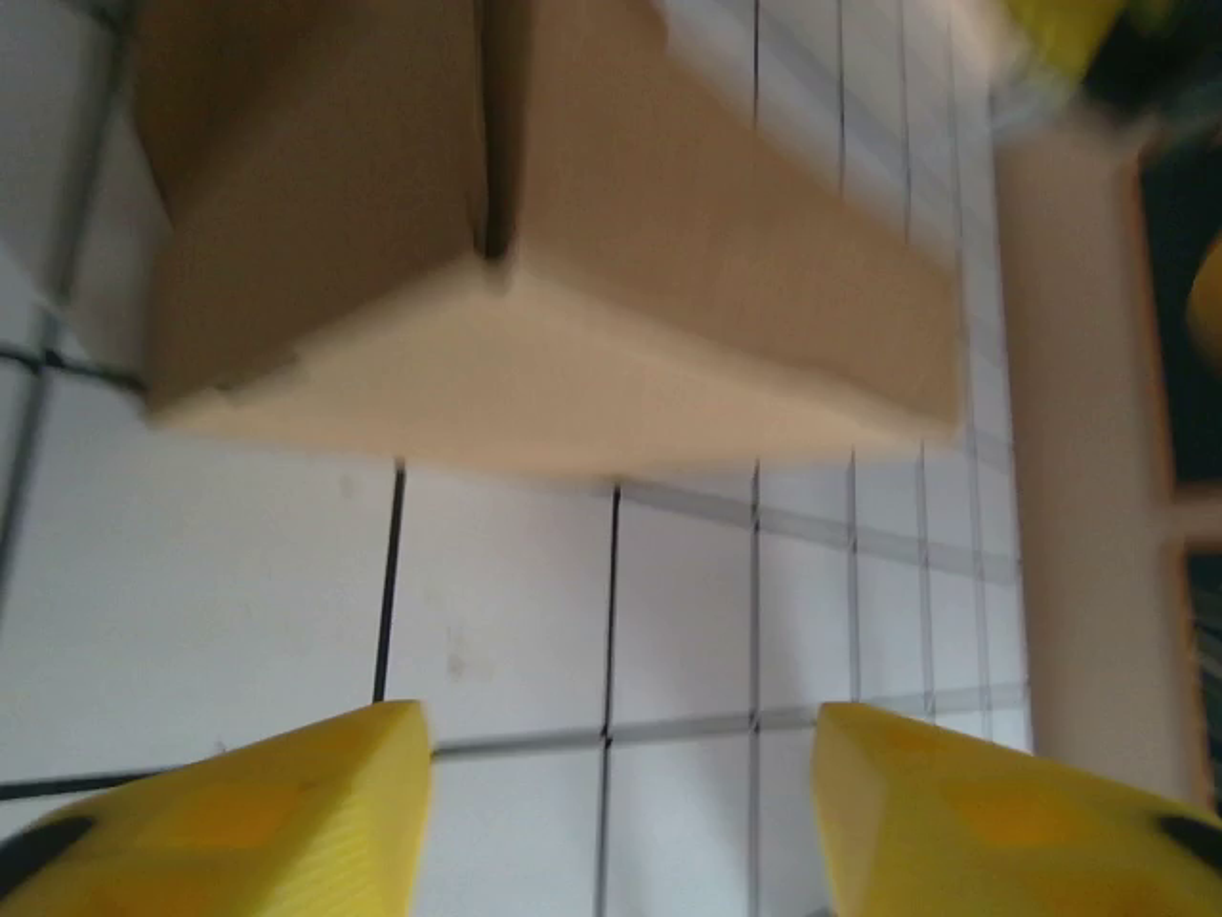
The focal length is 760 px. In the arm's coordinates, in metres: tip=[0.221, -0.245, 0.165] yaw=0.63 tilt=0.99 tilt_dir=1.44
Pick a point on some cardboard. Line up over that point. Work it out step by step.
Cardboard: pixel (482, 237)
Where the gripper would land: (193, 666)
Offset right in the picture ≈ -0.017 m (measured parallel to the ground, though from here the point appears right of the landing spot)
Offset up in the picture ≈ 0.063 m
Picture right, in the arm's axes = (cos(yaw), sin(yaw)) = (cos(0.63), sin(0.63)) = (0.808, 0.589)
Picture up, in the arm's axes = (-sin(yaw), cos(yaw)) = (-0.589, 0.808)
Move = offset right * picture right + offset up * picture up = -0.017 * (0.808, 0.589) + 0.063 * (-0.589, 0.808) = (-0.051, 0.041) m
Goal = tip + move = (0.221, -0.245) + (-0.051, 0.041) = (0.170, -0.204) m
Distance to move = sqrt((-0.051)^2 + 0.041^2) = 0.065 m
Lined up to begin with (within 0.02 m)? 0.065 >= 0.02, so no
